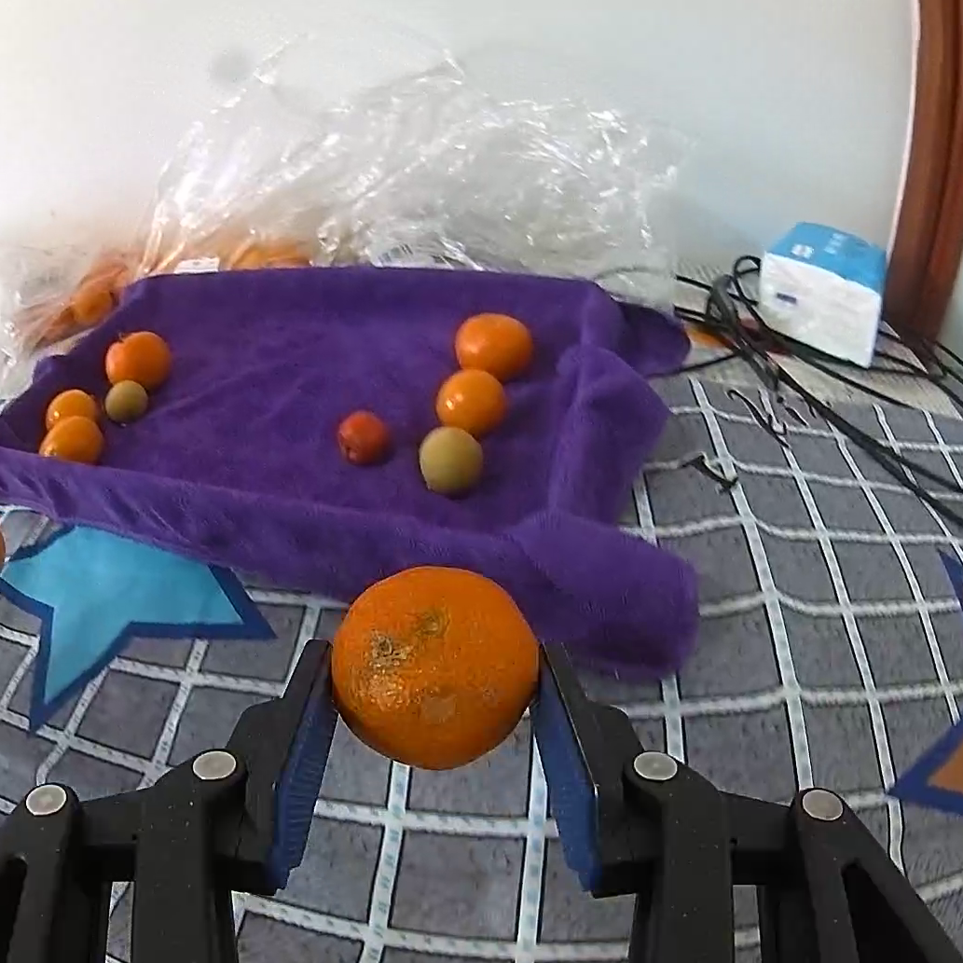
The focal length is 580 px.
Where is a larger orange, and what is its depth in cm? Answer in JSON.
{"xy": [435, 669], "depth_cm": 10.0}
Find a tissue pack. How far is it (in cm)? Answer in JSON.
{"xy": [824, 301], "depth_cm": 29.3}
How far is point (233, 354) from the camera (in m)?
0.345
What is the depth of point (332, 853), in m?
0.147
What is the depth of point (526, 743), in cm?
16.6
